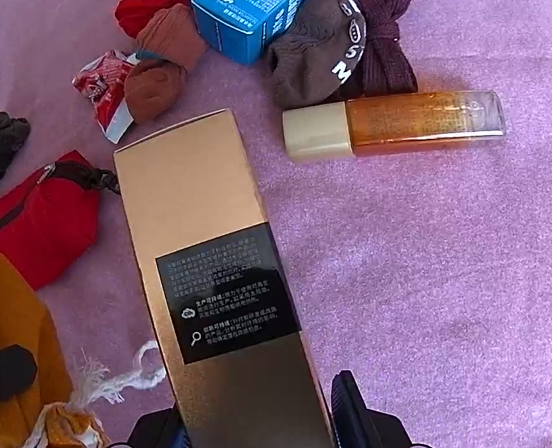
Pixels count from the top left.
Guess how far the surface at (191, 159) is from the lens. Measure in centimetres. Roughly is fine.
10
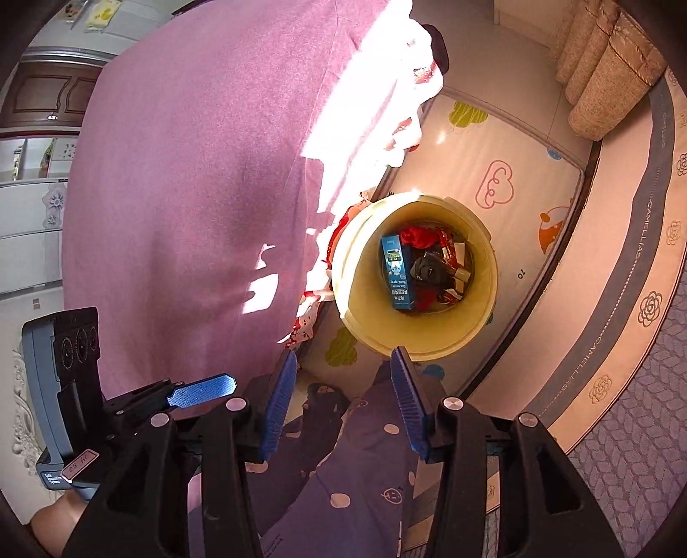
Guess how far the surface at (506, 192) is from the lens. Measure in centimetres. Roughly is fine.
56
